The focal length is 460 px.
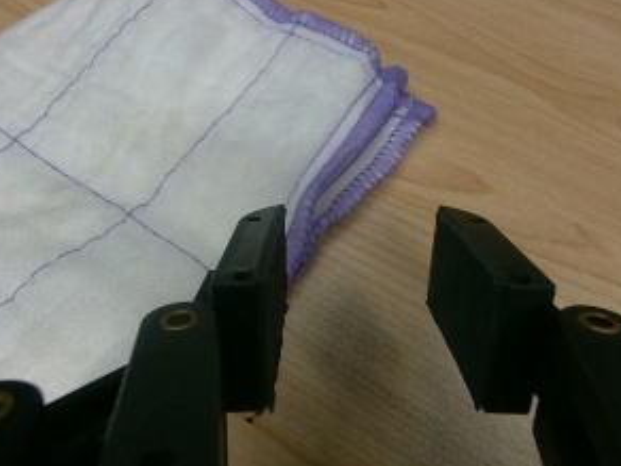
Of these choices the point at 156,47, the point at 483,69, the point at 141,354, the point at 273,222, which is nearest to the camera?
the point at 141,354

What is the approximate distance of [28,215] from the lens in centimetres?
13.2

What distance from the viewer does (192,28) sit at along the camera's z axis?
15.4cm

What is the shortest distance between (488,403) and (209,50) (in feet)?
0.438

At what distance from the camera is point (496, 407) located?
7.7cm

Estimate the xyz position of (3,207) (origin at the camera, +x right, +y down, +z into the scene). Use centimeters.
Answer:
(-8.9, -0.7, 13.3)

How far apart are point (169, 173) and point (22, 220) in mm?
43

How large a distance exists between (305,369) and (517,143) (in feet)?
0.344

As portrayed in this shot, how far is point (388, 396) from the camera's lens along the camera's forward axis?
0.116m

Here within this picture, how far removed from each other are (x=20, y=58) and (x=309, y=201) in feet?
0.351

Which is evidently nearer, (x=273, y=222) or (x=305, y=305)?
(x=273, y=222)

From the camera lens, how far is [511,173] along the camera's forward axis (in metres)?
0.151

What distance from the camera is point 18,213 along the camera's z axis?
5.21 inches

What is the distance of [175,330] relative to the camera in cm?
6.6

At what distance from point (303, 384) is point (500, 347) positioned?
2.26 inches

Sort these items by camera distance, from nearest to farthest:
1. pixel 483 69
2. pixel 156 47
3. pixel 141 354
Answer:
pixel 141 354, pixel 156 47, pixel 483 69

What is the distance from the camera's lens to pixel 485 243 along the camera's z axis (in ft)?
0.270

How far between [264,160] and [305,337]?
56 mm

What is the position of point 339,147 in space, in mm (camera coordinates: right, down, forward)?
(9, -27, 145)

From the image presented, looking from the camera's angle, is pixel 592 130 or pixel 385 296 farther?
pixel 592 130

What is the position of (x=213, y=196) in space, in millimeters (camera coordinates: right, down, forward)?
(-29, -11, 138)

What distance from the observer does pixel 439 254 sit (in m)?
0.095

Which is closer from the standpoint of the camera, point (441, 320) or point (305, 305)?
point (441, 320)
